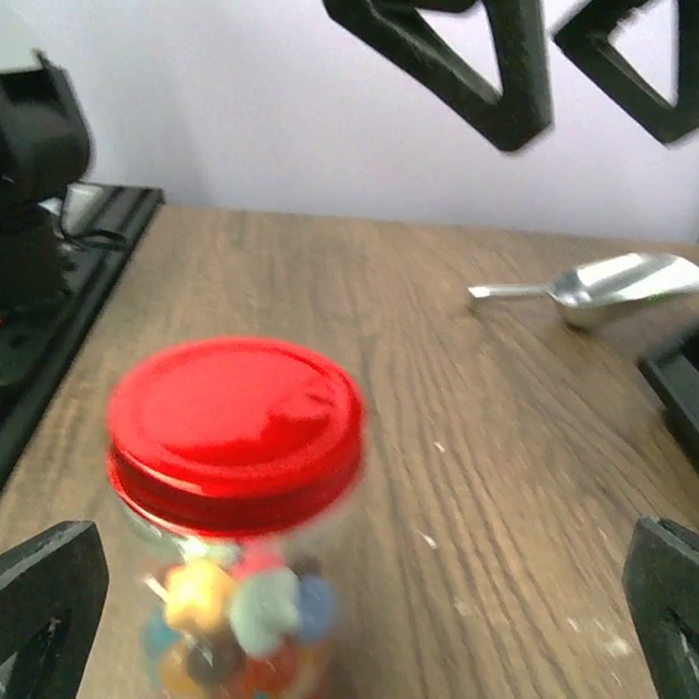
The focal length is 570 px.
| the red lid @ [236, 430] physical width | 0.057 meters |
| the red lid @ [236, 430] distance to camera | 0.133 meters |
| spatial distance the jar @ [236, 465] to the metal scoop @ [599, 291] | 0.397 meters |
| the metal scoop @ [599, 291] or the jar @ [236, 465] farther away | the metal scoop |
